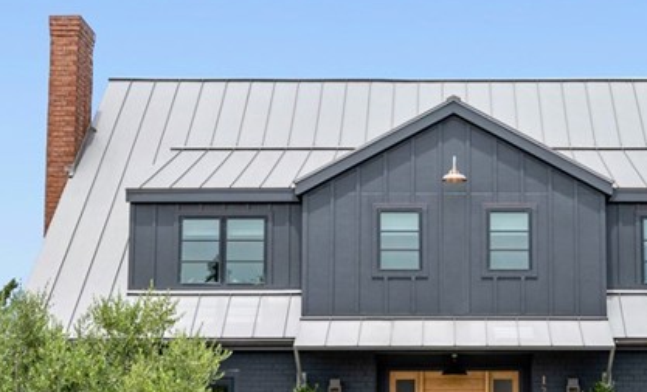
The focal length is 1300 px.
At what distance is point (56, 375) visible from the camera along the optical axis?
51.8 ft

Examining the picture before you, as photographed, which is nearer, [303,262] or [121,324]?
[121,324]

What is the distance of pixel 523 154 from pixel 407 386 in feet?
15.4

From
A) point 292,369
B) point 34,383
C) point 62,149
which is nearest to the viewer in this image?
point 34,383

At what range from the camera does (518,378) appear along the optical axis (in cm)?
2283

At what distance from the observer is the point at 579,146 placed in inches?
1099

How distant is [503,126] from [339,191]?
10.4ft

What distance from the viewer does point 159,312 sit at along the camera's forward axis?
57.9 feet

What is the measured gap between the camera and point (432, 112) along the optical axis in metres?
23.1

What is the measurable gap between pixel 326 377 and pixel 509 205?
14.5ft

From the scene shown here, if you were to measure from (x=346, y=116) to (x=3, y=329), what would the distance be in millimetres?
14460

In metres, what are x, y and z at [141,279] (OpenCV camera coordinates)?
(-3.27, 1.54, 24.16)

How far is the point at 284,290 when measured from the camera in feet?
78.5

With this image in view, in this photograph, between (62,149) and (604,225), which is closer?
(604,225)

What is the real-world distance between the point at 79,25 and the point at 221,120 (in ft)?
11.8

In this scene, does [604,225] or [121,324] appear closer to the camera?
[121,324]

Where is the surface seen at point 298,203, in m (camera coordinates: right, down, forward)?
(-0.44, 0.15, 24.27)

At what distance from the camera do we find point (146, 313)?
57.4ft

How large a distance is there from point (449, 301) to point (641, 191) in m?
4.11

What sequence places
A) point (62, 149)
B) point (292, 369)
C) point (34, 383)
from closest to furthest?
point (34, 383) < point (292, 369) < point (62, 149)

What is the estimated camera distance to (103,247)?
25946 millimetres

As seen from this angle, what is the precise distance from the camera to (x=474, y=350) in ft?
71.3

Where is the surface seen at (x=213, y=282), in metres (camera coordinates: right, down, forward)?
(-1.99, 1.60, 24.12)
